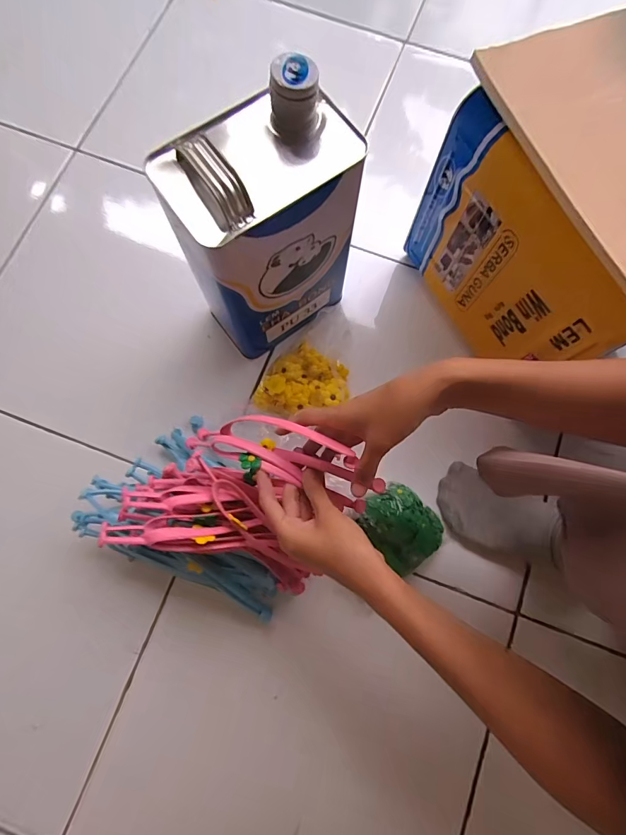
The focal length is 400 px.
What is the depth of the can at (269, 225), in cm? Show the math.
Opposite edges: (209, 119), (337, 304)
Physical size ~ 24.0 cm
Size in pixels = sqrt((337 - 209)**2 + (304 - 119)**2) = 225 px
Depth = focal length * physical size / size in pixels = 400 * 24.0 / 225 = 42.7 cm
